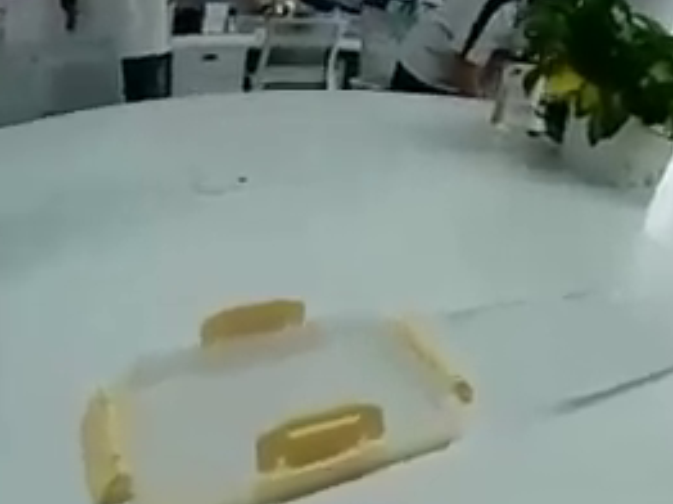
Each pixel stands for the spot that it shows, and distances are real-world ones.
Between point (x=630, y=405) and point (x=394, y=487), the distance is 172 millimetres.
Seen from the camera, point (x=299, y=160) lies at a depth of 684 millimetres.
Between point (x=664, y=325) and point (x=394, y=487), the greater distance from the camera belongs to point (x=664, y=325).
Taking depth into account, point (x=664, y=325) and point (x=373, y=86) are 2135 millimetres apart.
